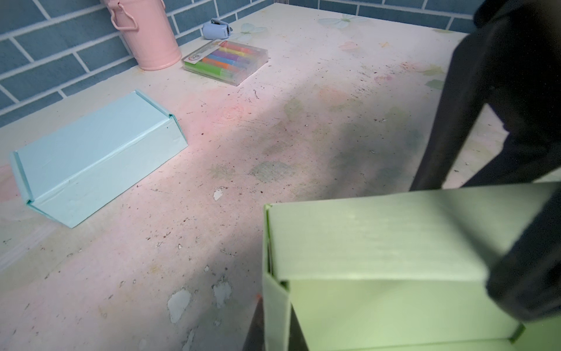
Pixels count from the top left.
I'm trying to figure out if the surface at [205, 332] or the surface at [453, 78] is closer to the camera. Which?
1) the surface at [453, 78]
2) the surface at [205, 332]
1
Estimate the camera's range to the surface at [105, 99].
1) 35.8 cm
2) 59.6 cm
1
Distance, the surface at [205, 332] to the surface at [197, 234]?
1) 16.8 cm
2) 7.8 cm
2
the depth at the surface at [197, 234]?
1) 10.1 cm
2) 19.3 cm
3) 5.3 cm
2
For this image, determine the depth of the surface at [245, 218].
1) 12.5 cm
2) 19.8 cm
2
